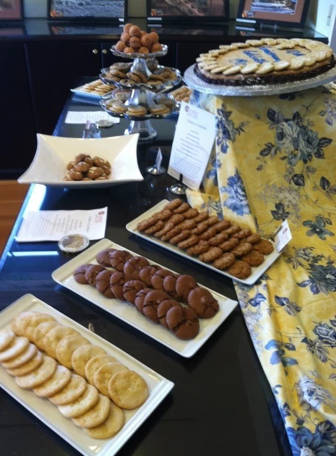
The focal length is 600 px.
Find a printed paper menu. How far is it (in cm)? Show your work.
Pixel: (191, 144)
Opposite edges: (186, 184), (197, 107)
Apparent size = √((197 − 186)² + (184 − 107)²) = 78 px
Actual size ≈ 19.1 cm
Depth = focal length × actual size ÷ apparent size = 600 × 19.1 ÷ 78 = 146.9 cm
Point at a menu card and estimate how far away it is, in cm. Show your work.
Pixel: (62, 225)
Opposite edges: (19, 229), (106, 220)
Apparent size = √((106 − 19)² + (229 − 220)²) = 87 px
Actual size ≈ 20.2 cm
Depth = focal length × actual size ÷ apparent size = 600 × 20.2 ÷ 87 = 139.3 cm
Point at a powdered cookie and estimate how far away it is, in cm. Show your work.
Pixel: (38, 374)
Opposite edges: (19, 386), (55, 362)
Apparent size = √((55 − 19)² + (386 − 362)²) = 43 px
Actual size ≈ 7.6 cm
Depth = focal length × actual size ÷ apparent size = 600 × 7.6 ÷ 43 = 106.0 cm
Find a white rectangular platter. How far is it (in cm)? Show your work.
Pixel: (132, 311)
Opposite edges: (59, 267), (208, 336)
Apparent size = √((208 − 59)² + (336 − 267)²) = 164 px
Actual size ≈ 32.2 cm
Depth = focal length × actual size ÷ apparent size = 600 × 32.2 ÷ 164 = 117.8 cm
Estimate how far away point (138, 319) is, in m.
1.167
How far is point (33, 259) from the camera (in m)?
1.306
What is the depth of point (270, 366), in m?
1.090
